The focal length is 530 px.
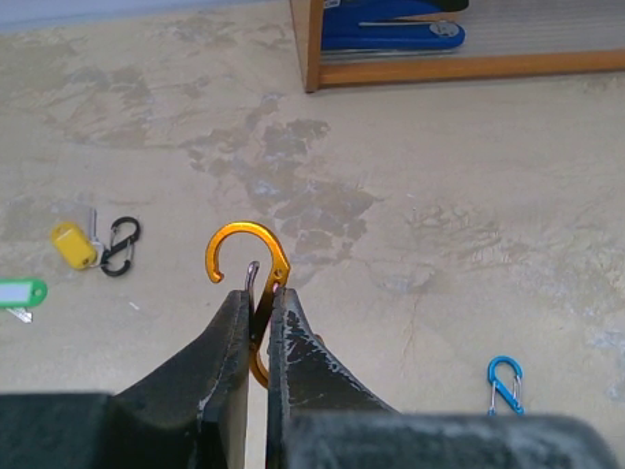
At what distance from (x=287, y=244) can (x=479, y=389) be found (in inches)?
6.78

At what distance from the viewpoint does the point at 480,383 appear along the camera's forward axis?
372 mm

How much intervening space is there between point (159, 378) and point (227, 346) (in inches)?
0.68

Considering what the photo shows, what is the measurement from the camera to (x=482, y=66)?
498 mm

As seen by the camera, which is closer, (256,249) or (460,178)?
(256,249)

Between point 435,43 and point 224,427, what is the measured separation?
0.513m

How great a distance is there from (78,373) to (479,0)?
1.745 feet

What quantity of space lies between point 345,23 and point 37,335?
378 mm

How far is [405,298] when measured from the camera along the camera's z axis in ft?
1.315

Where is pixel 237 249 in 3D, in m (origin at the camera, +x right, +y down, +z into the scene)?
(-0.059, 0.011, 0.415)

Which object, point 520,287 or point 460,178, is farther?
point 460,178

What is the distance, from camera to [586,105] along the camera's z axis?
0.505 meters

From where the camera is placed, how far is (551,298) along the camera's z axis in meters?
0.406

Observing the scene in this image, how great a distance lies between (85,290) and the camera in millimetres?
390

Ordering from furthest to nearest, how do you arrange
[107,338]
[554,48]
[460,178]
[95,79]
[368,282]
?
[554,48] > [95,79] > [460,178] > [368,282] > [107,338]

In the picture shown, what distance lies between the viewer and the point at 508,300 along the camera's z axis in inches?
15.93

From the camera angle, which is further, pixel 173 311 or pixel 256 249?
pixel 256 249

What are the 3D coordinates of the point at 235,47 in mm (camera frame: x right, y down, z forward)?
(-77, -188, 524)

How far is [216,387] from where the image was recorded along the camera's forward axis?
8.1 centimetres

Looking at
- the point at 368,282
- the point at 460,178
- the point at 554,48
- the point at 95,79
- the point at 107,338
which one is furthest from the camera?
the point at 554,48

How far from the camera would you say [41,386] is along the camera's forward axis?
355mm

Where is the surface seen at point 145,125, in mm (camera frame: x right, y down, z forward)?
(-150, -98, 469)

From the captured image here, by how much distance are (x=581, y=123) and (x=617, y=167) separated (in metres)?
0.053
